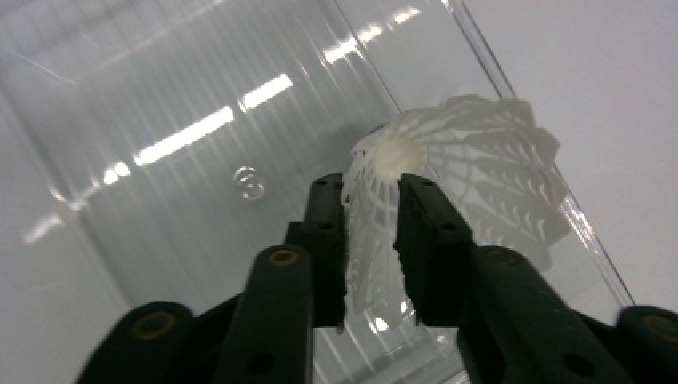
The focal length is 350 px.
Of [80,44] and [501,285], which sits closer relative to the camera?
[501,285]

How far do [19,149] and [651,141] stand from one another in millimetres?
296

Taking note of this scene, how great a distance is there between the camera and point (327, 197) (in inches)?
3.82

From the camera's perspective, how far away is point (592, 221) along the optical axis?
167 millimetres

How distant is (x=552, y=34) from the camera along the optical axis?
16.7 centimetres

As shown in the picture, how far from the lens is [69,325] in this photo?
0.500 ft

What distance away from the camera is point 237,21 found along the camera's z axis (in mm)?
159

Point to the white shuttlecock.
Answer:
(446, 172)

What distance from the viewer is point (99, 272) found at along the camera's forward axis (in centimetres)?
15.3

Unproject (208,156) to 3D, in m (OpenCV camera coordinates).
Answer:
(-0.059, -0.016, 0.157)

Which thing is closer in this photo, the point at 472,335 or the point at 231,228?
the point at 472,335

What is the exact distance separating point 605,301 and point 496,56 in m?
0.130

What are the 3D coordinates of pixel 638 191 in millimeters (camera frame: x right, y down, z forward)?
(147, -1, 169)

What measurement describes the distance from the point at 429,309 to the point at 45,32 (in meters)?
0.195

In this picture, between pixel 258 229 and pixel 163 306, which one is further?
pixel 258 229

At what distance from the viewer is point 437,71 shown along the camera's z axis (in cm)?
16.3

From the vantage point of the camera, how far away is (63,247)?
153 mm

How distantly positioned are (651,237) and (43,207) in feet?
0.935
